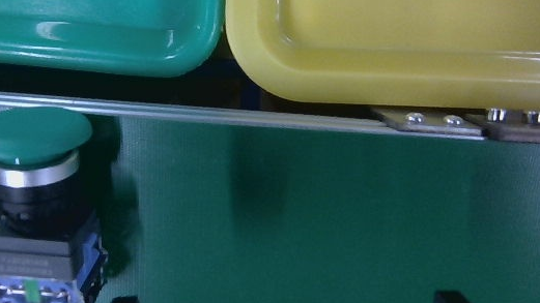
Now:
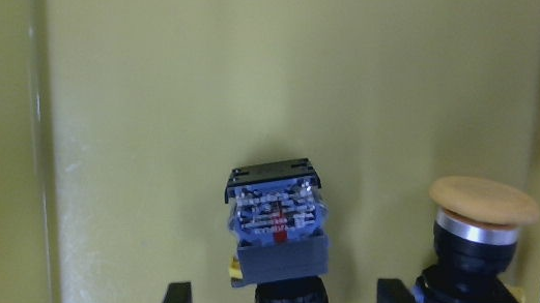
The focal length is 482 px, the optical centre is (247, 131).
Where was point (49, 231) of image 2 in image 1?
out of view
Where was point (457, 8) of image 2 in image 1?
out of view
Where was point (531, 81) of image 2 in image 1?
out of view
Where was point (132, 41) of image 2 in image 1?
out of view
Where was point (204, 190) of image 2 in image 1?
out of view
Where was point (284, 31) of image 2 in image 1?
out of view
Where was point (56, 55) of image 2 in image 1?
out of view
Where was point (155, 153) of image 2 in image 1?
out of view
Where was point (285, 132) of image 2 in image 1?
out of view
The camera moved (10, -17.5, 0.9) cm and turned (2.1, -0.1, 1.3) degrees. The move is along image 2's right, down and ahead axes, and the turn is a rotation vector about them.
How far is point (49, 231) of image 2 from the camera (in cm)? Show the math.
Match in image 1: out of view, so can't triangulate
Depth by eye ≈ 20.9 cm
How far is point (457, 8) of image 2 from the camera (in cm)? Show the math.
Match in image 1: out of view, so can't triangulate
Depth by eye ≈ 19.4 cm
